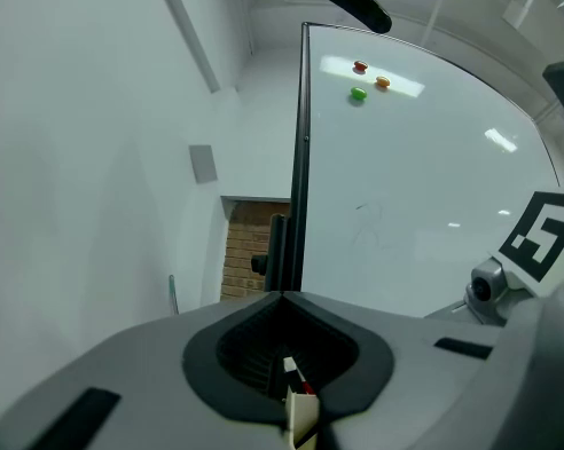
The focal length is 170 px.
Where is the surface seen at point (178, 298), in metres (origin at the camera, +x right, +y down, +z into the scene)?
(-0.541, 0.396, 0.804)

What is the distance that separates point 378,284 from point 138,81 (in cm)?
93.6

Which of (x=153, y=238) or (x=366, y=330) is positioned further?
(x=153, y=238)

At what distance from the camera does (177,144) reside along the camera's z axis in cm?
73.3

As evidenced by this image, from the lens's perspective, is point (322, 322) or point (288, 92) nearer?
point (322, 322)

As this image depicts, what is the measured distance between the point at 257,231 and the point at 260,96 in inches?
40.38

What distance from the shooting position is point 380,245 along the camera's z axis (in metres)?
0.189

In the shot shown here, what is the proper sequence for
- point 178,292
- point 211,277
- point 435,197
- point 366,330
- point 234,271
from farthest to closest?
point 234,271, point 211,277, point 178,292, point 435,197, point 366,330

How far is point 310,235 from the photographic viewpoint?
0.193 metres

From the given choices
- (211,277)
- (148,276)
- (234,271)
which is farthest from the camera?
(234,271)

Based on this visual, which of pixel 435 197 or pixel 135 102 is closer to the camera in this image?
pixel 435 197

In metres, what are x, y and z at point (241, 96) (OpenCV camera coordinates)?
(-0.321, -1.005, 1.127)

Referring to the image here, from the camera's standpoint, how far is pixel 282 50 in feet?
4.029

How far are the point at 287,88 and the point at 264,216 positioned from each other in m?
1.023

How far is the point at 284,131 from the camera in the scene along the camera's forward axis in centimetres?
103.7

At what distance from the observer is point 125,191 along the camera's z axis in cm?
49.5

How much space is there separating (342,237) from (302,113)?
0.184 meters

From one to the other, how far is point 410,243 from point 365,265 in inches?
2.74

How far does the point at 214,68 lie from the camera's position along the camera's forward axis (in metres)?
0.802

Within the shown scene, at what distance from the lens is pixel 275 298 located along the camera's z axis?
10.3 cm

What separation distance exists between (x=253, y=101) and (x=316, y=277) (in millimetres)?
1377

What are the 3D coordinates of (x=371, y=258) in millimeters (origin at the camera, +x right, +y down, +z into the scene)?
(104, 40, 187)

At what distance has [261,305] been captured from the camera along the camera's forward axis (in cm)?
9.2
